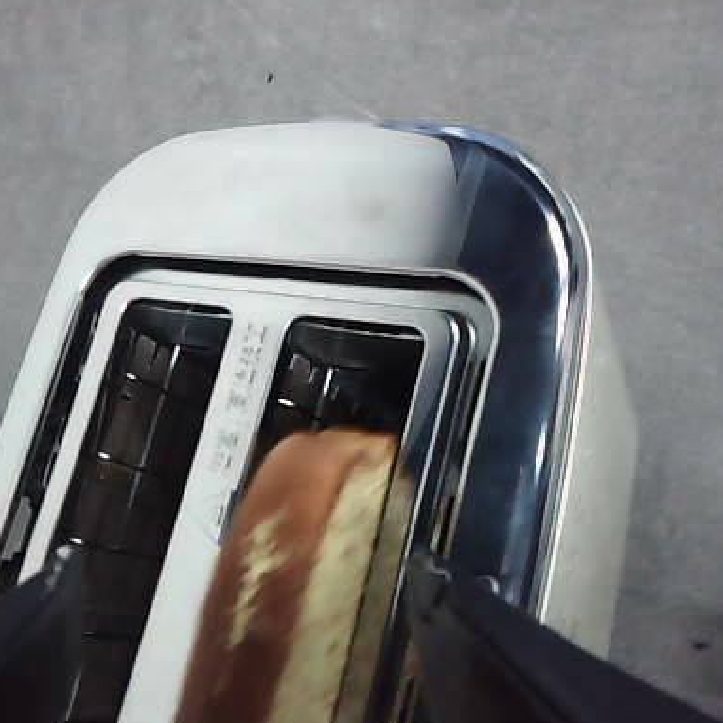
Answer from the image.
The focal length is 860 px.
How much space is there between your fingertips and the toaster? approximately 4.5 in
